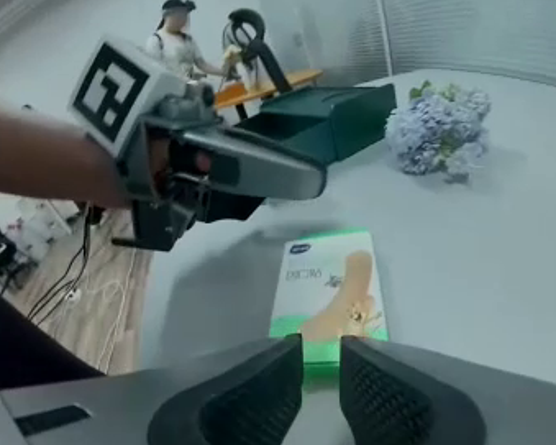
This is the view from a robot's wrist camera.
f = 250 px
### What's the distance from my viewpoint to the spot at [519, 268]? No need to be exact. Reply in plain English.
The depth is 5 inches.

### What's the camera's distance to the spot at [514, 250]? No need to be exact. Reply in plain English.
It's about 6 inches away.

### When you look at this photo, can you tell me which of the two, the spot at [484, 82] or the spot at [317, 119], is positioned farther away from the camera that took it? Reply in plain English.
The spot at [484, 82] is farther.

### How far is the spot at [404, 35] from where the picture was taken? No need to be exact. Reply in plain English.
Looks like 35 inches.

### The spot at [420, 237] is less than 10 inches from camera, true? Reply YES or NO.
YES.

